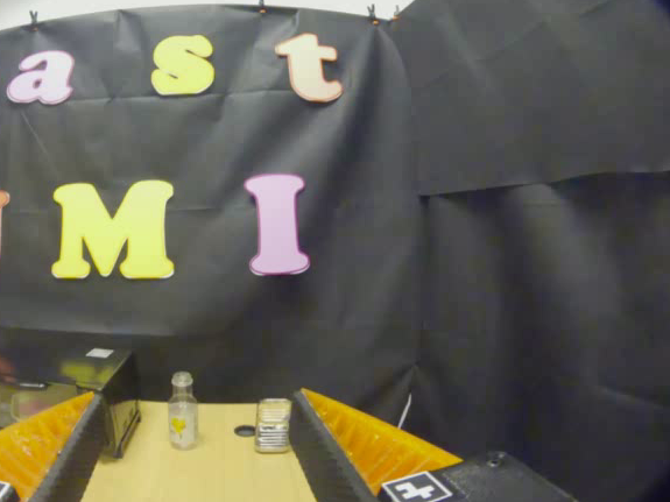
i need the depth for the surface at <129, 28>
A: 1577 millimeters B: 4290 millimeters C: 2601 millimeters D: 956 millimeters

D: 956 millimeters

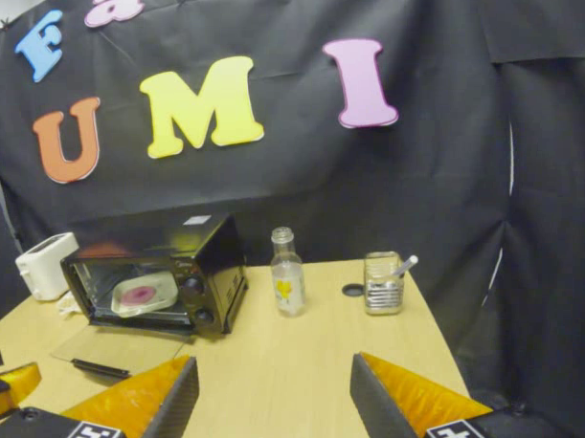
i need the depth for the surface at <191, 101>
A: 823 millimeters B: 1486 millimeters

A: 823 millimeters

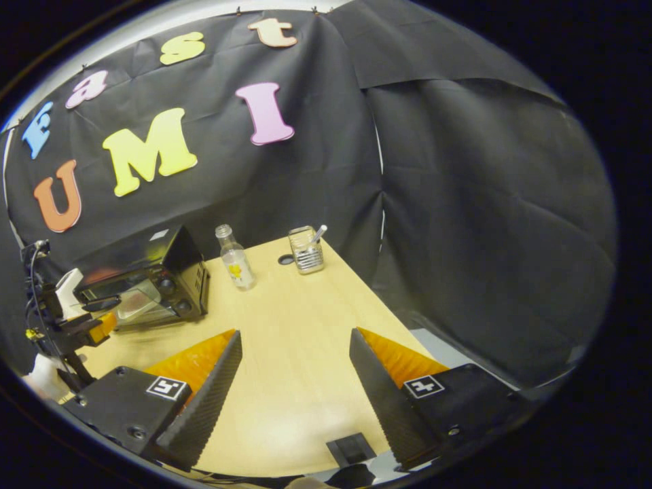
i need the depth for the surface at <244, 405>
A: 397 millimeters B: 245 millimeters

B: 245 millimeters

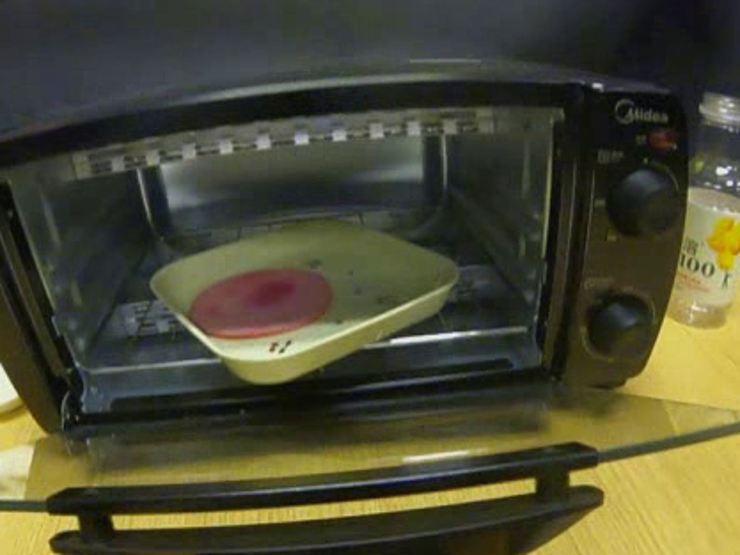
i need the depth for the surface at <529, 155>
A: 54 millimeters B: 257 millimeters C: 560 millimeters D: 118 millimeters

B: 257 millimeters

